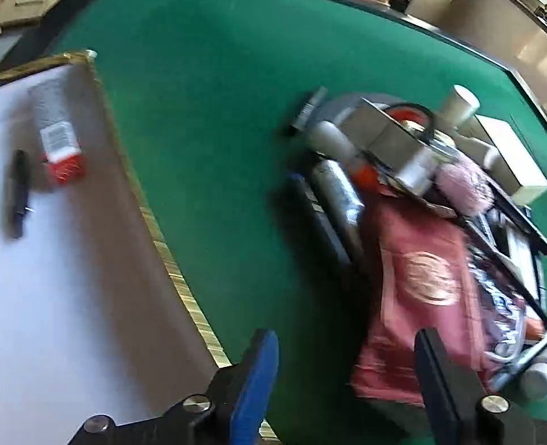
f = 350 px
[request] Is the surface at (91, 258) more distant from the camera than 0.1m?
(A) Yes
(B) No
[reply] (A) Yes
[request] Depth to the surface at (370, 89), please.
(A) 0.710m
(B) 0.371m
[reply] (B) 0.371m
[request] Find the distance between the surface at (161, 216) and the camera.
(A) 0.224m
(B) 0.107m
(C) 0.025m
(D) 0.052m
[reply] (A) 0.224m
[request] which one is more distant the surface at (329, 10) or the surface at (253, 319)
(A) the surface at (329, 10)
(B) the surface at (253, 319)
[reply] (A) the surface at (329, 10)
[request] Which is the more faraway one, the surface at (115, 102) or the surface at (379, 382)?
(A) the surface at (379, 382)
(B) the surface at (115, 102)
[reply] (B) the surface at (115, 102)
